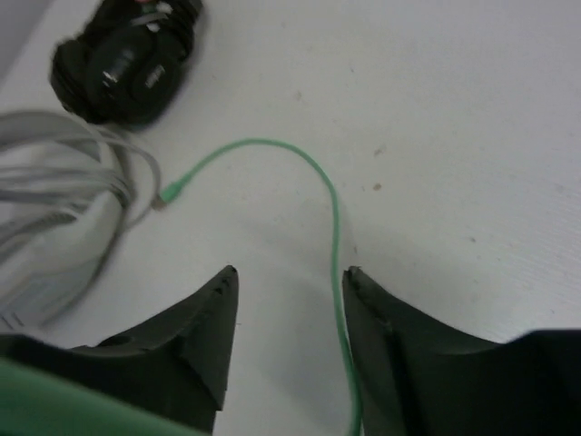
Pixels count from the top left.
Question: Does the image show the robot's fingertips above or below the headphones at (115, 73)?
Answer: Below.

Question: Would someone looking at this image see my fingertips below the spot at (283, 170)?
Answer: Yes.

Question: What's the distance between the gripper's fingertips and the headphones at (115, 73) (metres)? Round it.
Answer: 0.26 m.

